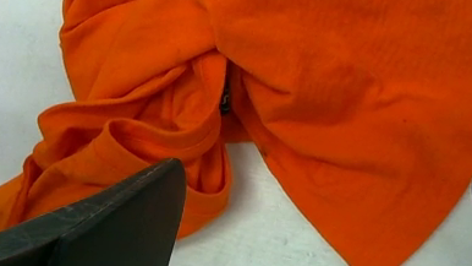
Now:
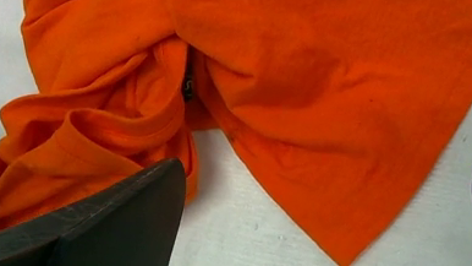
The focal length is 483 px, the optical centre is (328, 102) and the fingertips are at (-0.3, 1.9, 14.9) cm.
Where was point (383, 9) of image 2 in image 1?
[419, 30]
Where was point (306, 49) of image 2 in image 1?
[342, 68]
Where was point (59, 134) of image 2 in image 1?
[97, 143]
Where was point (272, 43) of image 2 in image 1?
[309, 61]
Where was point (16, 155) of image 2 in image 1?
[52, 160]
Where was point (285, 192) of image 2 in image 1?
[316, 208]
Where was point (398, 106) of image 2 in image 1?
[431, 127]
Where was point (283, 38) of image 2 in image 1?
[320, 56]
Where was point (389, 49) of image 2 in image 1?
[424, 71]
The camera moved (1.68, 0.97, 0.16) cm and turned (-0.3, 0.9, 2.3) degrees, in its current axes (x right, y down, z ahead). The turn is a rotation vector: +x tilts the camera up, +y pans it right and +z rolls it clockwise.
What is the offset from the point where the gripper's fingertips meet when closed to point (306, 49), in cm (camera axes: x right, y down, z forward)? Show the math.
In image 1: (342, 68)
Lens distortion: small
Corrected for the turn = (342, 68) rotated by (0.3, -0.9, -2.3) degrees = (333, 65)
Disparity in x = 333 − 306 = 27 px
Pixels from centre = 333 − 328 = 5 px
Depth = (focal length × move right − pixels from centre × move ahead) / disparity = (483 × 1.68 − 5 × 0.16) / 27 = (811.44 − 0.8) / 27 = 810.64 / 27 = 30.0 cm
Right of the camera = (x − centre x) × depth / focal length = (306 − 328) × 30.0 / 483 = -1.4 cm
Down from the camera = (y − centre y) × depth / focal length = (49 − 102) × 30.0 / 483 = -3.3 cm
Offset = (right, down, depth) − fingertips = (-1.4, -3.3, 30.0) − (-0.3, 1.9, 14.9) = (-1.1, -5.2, 15.1) cm
Would the fingertips close on that exact spot? no
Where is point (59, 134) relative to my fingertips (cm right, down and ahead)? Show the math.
In image 1: (97, 143)
Lens distortion: small
Corrected for the turn = (97, 143) rotated by (0.3, -0.9, -2.3) degrees = (90, 150)
Disparity in x = 90 − 59 = 31 px
Pixels from centre = 90 − 328 = -238 px
Depth = (focal length × move right − pixels from centre × move ahead) / disparity = (483 × 1.68 − (-238) × 0.16) / 31 = (811.44 − (-38.08)) / 31 = 849.52 / 31 = 27.4 cm
Right of the camera ≈ -15.5 cm
Down from the camera ≈ 1.8 cm
Offset = (right, down, depth) − fingertips = (-15.5, 1.8, 27.4) − (-0.3, 1.9, 14.9) = (-15.2, -0.1, 12.5) cm
Would the fingertips close on that exact spot? no
